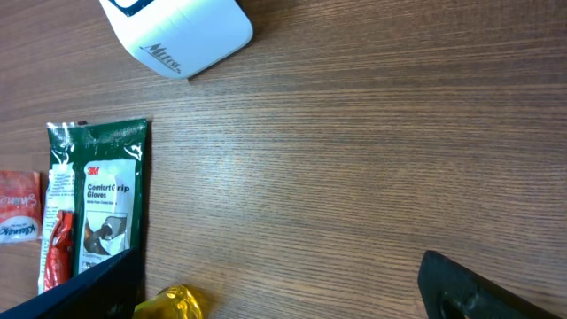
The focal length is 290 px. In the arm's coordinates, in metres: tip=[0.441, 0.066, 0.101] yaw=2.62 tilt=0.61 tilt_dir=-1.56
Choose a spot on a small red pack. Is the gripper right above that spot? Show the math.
Small red pack: pixel (20, 205)
Going straight down, the gripper lands at: (335, 223)
Error right in the image ≈ -0.322 m
Error up in the image ≈ 0.003 m
Image right, in the arm's axes = (cos(yaw), sin(yaw)) = (cos(2.62), sin(2.62)) = (-0.867, 0.498)
Image up, in the arm's axes = (-sin(yaw), cos(yaw)) = (-0.498, -0.867)
Move = error right × image right + error up × image up = -0.322 × (-0.867, 0.498) + 0.003 × (-0.498, -0.867) = (0.278, -0.163) m
Target = tip + move = (0.441, 0.066) + (0.278, -0.163) = (0.719, -0.097) m
Distance to move = √(0.278² + (-0.163)²) = 0.322 m
Lined up (within 0.02 m)? 0.322 ≥ 0.02, so no
